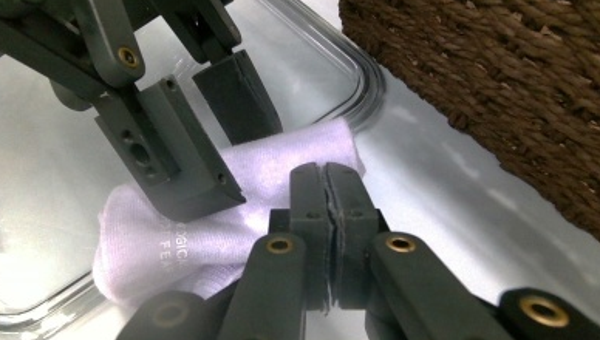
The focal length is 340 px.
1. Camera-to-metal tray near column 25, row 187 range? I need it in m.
Judging by eye, the metal tray near column 25, row 187 is 0.151 m from the camera.
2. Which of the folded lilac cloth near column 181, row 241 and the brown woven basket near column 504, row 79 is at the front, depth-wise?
Comparing the folded lilac cloth near column 181, row 241 with the brown woven basket near column 504, row 79, the nearer to the camera is the folded lilac cloth.
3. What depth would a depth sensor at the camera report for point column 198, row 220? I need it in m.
From the lens, point column 198, row 220 is about 0.092 m away.
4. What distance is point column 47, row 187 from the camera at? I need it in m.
The camera is separated from point column 47, row 187 by 0.150 m.
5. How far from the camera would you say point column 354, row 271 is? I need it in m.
In camera coordinates, point column 354, row 271 has a depth of 0.070 m.
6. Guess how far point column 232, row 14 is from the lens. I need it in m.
Point column 232, row 14 sits 0.199 m from the camera.
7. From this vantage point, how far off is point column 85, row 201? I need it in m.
Point column 85, row 201 has a depth from the camera of 0.145 m.
